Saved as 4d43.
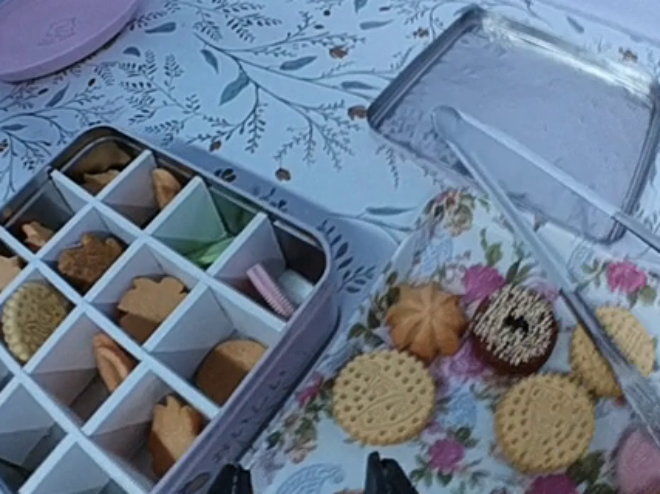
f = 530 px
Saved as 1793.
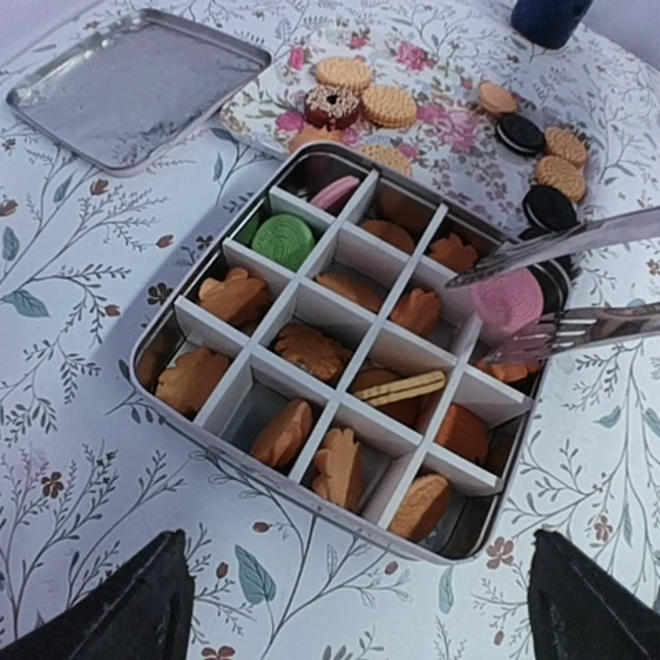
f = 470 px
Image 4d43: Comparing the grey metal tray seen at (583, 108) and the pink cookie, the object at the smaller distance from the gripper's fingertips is the pink cookie.
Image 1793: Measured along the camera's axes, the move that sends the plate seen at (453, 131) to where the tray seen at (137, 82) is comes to 27.1 cm left, 4.3 cm up and 3.4 cm back.
